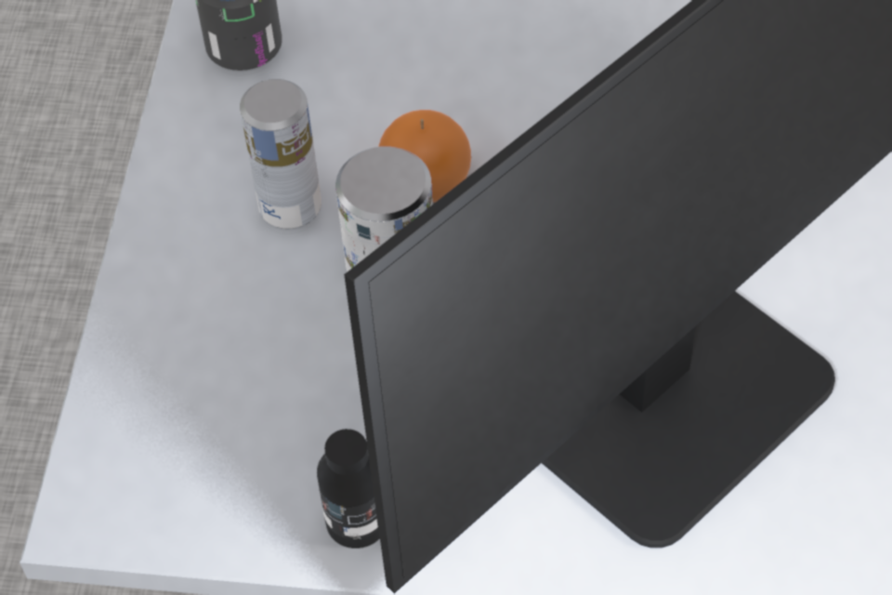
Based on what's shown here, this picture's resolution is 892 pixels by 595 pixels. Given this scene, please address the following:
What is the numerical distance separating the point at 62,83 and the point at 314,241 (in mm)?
1403

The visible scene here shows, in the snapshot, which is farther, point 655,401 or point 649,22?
point 649,22

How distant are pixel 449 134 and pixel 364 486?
0.339 m

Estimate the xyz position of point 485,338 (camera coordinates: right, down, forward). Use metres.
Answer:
(0.024, 0.025, 1.104)

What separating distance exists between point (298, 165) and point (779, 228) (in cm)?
38.4

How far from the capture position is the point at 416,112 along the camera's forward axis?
1523mm

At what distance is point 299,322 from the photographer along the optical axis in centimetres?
148.6

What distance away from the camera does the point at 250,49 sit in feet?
5.306

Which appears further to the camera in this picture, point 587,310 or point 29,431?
point 29,431

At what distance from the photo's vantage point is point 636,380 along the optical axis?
1.389 meters

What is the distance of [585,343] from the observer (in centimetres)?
122.3

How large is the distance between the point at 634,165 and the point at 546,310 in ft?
0.349

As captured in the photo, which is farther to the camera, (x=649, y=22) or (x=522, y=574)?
(x=649, y=22)

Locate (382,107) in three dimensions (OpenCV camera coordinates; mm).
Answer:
(-55, -166, 1614)

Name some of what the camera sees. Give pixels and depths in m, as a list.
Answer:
- monitor [620,281]: 1.202 m

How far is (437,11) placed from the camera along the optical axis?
167.8 centimetres

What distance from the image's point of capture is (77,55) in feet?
9.366

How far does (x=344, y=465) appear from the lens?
1.285 m
